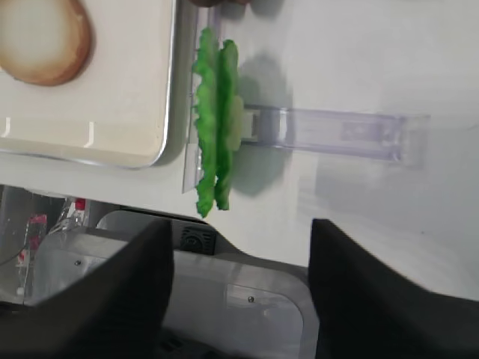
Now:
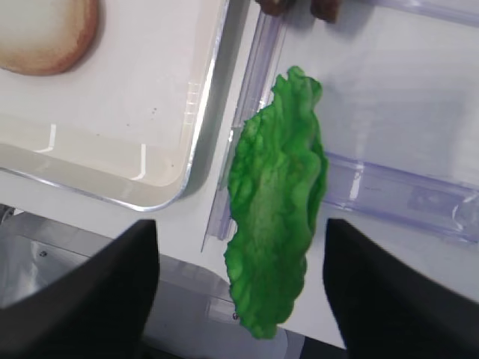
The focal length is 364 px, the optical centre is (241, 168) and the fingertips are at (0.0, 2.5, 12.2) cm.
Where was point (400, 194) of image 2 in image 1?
[332, 131]
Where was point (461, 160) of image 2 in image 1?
[375, 95]
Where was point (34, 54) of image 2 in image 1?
[46, 67]
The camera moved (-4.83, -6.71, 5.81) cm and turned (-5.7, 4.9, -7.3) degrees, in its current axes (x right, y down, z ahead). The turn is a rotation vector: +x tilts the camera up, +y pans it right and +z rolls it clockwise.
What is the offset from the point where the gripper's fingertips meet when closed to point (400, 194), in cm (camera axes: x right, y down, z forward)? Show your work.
In image 1: (332, 131)
Lens distortion: small
Corrected for the turn = (332, 131) rotated by (5.7, -4.9, 7.3) degrees = (307, 105)
Shift in x = 307 - 400 = -93 px
Pixels from centre = 307 - 241 = 66 px
Depth = (focal length × move right - pixels from centre × move ahead) / shift = (364 × (-4.83) - 66 × 5.81) / (-93) = (-1758.12 - 383.46) / (-93) = -2141.58 / (-93) = 23.0 cm
Right of the camera = (x - centre x) × depth / focal length = (400 - 241) × 23.0 / 364 = 10.0 cm
Down from the camera = (y - centre y) × depth / focal length = (194 - 168) × 23.0 / 364 = 1.6 cm
Offset = (right, down, depth) - fingertips = (10.0, 1.6, 23.0) - (0.0, 2.5, 12.2) = (10.0, -0.9, 10.8) cm
Is that point where the fingertips would close? no
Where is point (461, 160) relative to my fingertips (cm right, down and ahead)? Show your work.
In image 1: (375, 95)
Lens distortion: small
Corrected for the turn = (375, 95) rotated by (5.7, -4.9, 7.3) degrees = (354, 75)
Shift in x = 354 - 461 = -107 px
Pixels from centre = 354 - 241 = 113 px
Depth = (focal length × move right - pixels from centre × move ahead) / shift = (364 × (-4.83) - 113 × 5.81) / (-107) = (-1758.12 - 656.53) / (-107) = -2414.65 / (-107) = 22.6 cm
Right of the camera ≈ 13.5 cm
Down from the camera ≈ -0.5 cm
Offset = (right, down, depth) - fingertips = (13.5, -0.5, 22.6) - (0.0, 2.5, 12.2) = (13.5, -3.0, 10.4) cm
Is that point where the fingertips would close? no
